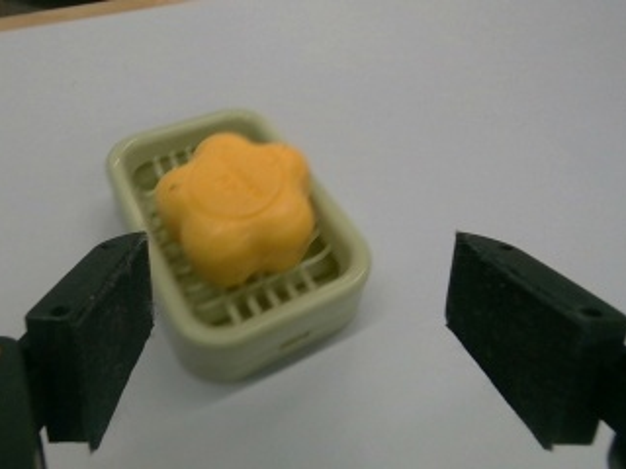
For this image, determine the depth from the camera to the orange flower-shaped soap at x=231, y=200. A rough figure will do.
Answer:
Close to 0.16 m.
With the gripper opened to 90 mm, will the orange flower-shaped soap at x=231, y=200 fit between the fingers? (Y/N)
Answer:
Y
